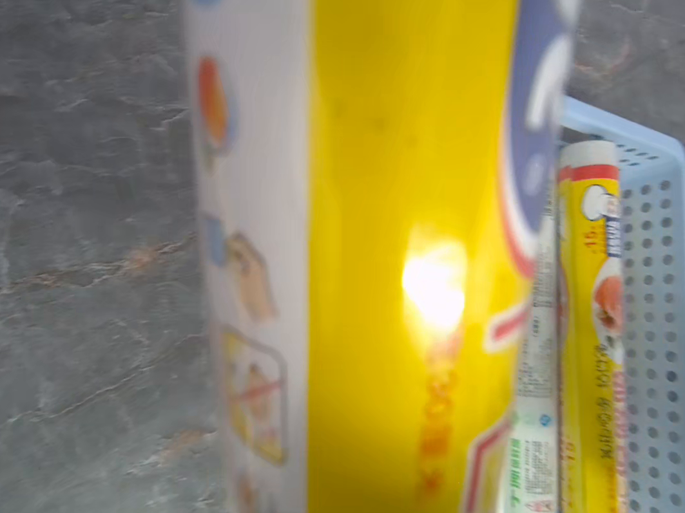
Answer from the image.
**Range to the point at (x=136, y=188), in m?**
0.252 metres from the camera.

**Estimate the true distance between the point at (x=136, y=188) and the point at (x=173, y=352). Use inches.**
About 3.6 inches.

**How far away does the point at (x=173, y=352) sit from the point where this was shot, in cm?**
It's 25.0 centimetres away.

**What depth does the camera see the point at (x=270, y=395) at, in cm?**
About 5.4 centimetres.

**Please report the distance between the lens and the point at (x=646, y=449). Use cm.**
Roughly 34.9 centimetres from the viewpoint.

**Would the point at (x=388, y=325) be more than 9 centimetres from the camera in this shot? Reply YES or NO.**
NO.

